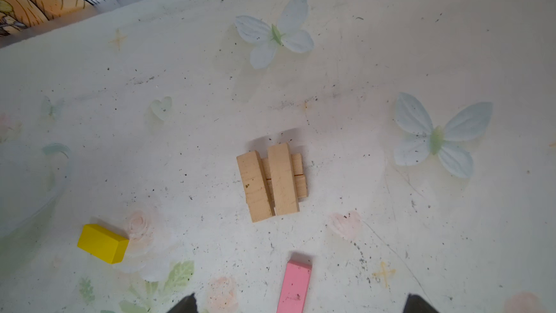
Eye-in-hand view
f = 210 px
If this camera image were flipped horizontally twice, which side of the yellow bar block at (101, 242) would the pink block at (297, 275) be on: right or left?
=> right
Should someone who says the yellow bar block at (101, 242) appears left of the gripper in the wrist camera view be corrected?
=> no
